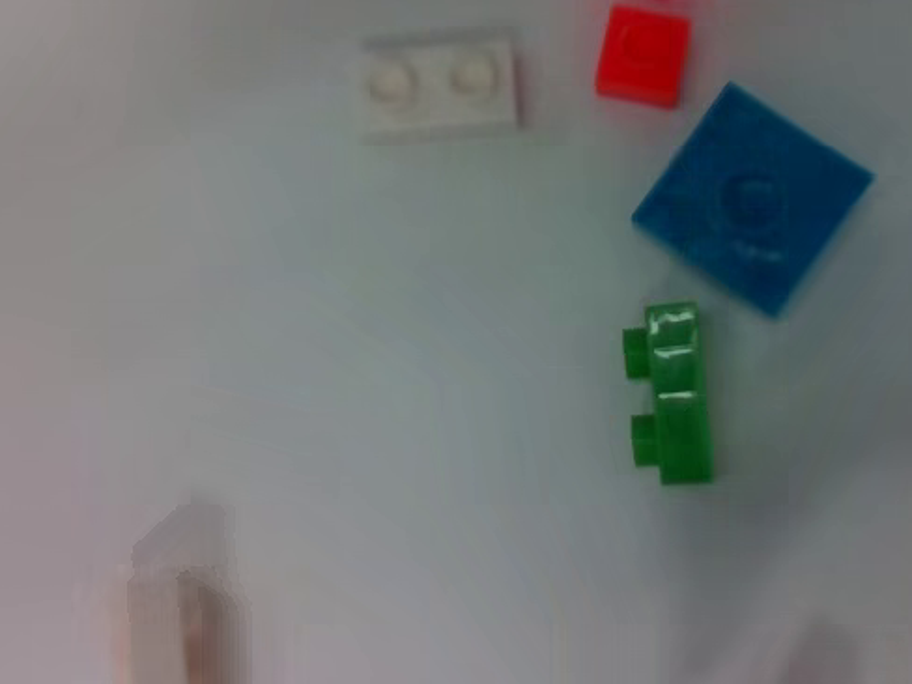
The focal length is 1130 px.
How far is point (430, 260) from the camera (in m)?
0.217
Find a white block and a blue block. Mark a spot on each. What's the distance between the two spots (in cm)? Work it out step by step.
White block: pixel (434, 85), depth ≈ 21.7 cm
Blue block: pixel (750, 199), depth ≈ 20.7 cm
Offset across the image ≈ 6.3 cm
Depth offset = 21.7 − 20.7 = 1.0 cm
Distance = √(offset across the image² + depth offset²) = √(6.3² + 1.0²) = 6.4 cm
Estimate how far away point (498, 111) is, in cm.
21.5
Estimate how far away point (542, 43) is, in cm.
22.3
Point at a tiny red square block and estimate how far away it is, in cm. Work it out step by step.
Pixel: (643, 58)
Edges: (635, 99), (651, 13)
Size in the image = √((651 − 635)² + (99 − 13)²) = 87 px
Actual size ≈ 1.7 cm
Depth = focal length × actual size / size in the image = 1130 × 1.7 / 87 = 22.1 cm
